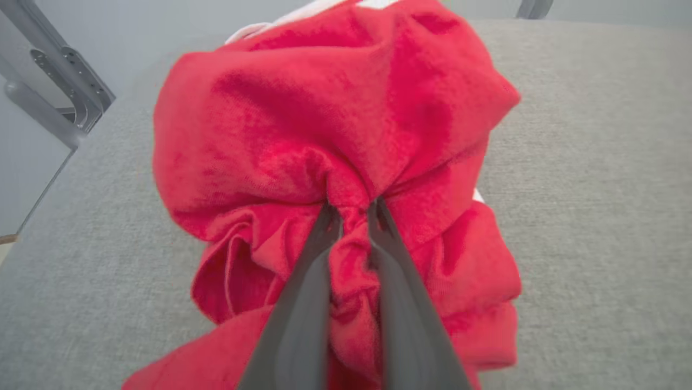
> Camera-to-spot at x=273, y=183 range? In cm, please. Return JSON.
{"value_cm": 9.6}
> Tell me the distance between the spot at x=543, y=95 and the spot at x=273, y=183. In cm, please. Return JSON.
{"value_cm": 20.7}
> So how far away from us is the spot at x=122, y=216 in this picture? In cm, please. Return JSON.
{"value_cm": 15.0}
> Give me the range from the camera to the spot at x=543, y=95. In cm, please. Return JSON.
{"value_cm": 18.9}
